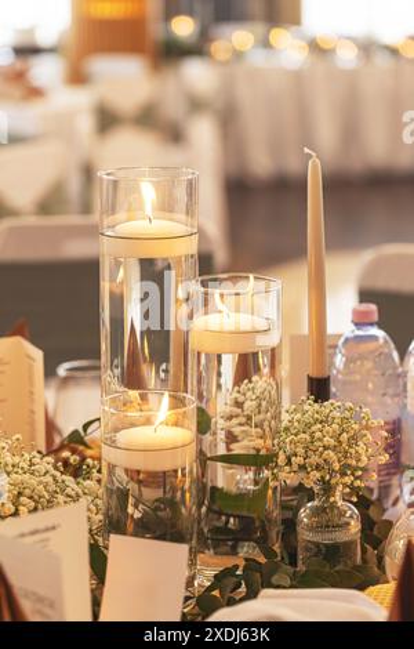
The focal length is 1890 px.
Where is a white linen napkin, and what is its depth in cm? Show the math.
Position in the image: (304, 606)
Endpoints: (209, 619), (378, 605)
Span in the image = √((378 - 209)² + (619 - 605)²) = 170 px
Actual span ≈ 15.2 cm
Depth = focal length · actual span / span in the image = 1890 · 15.2 / 170 = 169.0 cm
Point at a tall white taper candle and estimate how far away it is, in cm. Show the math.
Position in the image: (316, 271)
Endpoints: (308, 149), (319, 376)
Span in the image = √((319 - 308)² + (376 - 149)²) = 227 px
Actual span ≈ 23.9 cm
Depth = focal length · actual span / span in the image = 1890 · 23.9 / 227 = 199.0 cm
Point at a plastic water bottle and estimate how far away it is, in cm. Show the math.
Position in the image: (373, 387)
Endpoints: (358, 305), (395, 500)
Span in the image = √((395 - 358)² + (500 - 305)²) = 198 px
Actual span ≈ 24.7 cm
Depth = focal length · actual span / span in the image = 1890 · 24.7 / 198 = 235.8 cm
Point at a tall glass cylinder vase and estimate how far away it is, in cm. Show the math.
Position in the image: (146, 348)
Endpoints: (146, 169), (146, 536)
Span in the image = 536 - 169 = 367 px
Actual span ≈ 37.6 cm
Depth = focal length · actual span / span in the image = 1890 · 37.6 / 367 = 193.6 cm
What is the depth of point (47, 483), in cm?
188.0
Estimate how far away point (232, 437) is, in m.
1.948
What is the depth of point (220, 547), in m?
1.949
